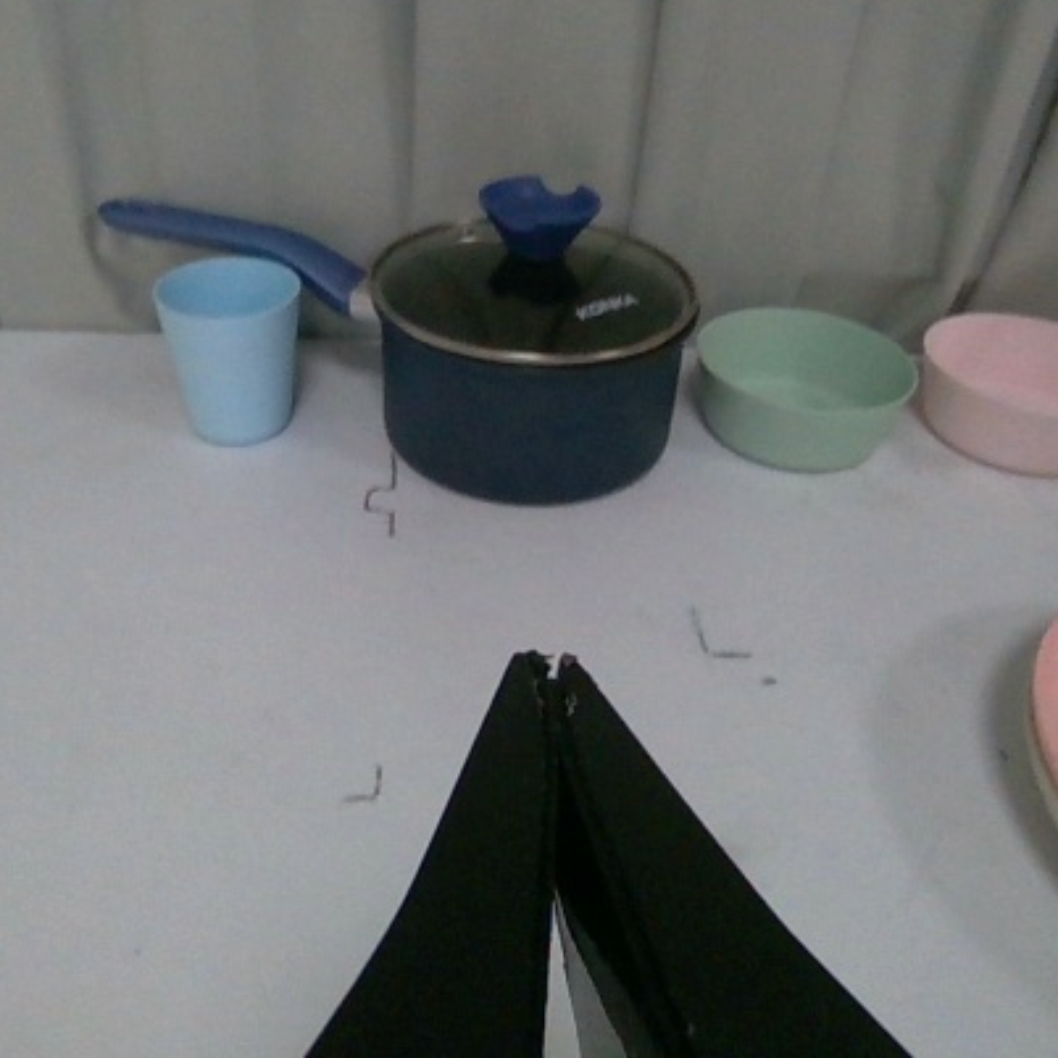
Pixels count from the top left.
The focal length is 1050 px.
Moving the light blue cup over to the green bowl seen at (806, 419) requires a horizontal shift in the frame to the right.
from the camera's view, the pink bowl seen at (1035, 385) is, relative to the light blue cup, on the right.
